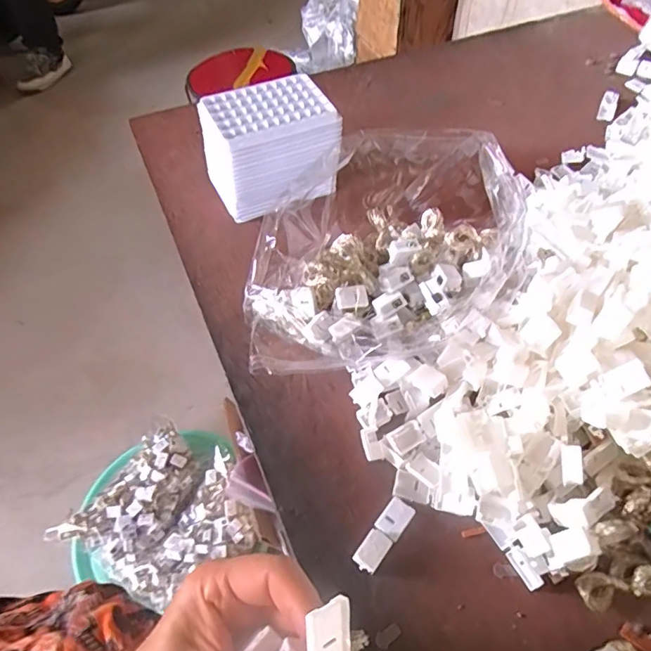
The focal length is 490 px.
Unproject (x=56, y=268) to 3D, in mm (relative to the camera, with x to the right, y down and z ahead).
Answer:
(-794, -167, 1450)

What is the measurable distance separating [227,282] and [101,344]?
102.0 cm

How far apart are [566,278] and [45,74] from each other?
2.489 meters

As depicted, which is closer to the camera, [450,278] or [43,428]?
[450,278]

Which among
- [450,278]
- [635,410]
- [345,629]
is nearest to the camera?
[345,629]

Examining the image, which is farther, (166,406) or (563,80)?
(166,406)

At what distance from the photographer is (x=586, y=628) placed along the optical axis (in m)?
0.315

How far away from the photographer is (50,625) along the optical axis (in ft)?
0.898

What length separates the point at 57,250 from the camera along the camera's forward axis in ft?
4.824

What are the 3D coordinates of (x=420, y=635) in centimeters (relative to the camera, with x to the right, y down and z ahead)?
(6.3, 20.5, 31.8)

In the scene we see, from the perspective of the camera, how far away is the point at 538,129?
2.158 ft

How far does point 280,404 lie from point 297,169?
26.5 cm

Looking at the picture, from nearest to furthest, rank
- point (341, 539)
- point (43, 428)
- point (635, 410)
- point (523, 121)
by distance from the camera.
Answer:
1. point (635, 410)
2. point (341, 539)
3. point (523, 121)
4. point (43, 428)

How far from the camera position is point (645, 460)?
331 mm

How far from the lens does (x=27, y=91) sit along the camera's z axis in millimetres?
2121

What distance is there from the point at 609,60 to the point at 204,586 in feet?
2.924

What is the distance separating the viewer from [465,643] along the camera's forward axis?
0.315 m

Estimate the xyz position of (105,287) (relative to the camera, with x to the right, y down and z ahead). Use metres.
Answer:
(-0.641, -0.110, 1.431)

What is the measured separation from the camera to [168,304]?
4.620 ft

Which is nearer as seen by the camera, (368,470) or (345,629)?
(345,629)

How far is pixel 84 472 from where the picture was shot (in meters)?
1.117

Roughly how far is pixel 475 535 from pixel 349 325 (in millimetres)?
185

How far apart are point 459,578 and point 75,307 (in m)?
1.385
